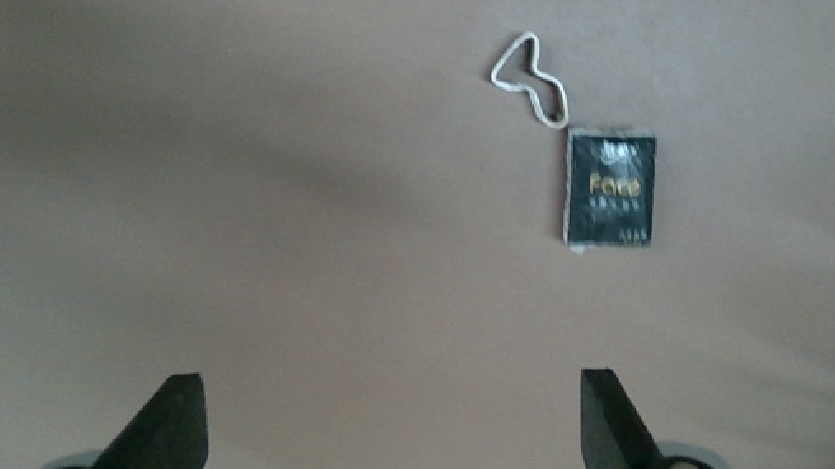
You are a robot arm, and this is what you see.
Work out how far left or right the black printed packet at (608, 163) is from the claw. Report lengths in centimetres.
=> Right 12.0 centimetres
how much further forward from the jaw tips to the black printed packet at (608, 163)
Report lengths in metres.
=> Approx. 0.233 metres
